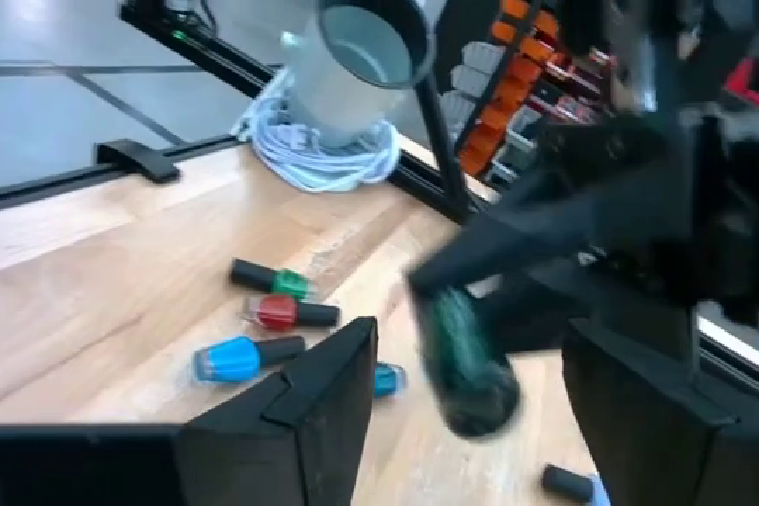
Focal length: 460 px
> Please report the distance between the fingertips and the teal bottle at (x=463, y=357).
1.3 centimeters.
